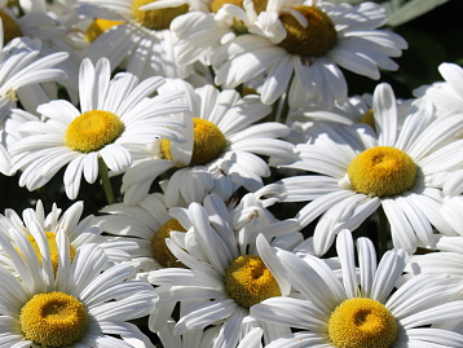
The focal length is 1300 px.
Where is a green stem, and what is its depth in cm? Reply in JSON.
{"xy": [106, 181], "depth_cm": 50.9}
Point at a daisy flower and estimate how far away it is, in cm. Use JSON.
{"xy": [51, 329], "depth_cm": 42.9}
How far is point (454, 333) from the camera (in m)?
0.431
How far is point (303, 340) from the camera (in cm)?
43.4
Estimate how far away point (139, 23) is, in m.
0.597
